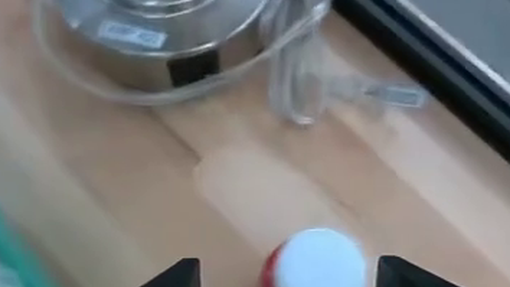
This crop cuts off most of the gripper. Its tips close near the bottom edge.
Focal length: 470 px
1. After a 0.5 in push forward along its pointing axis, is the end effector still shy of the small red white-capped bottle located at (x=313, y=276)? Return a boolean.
true
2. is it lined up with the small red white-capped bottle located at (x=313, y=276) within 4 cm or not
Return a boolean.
true
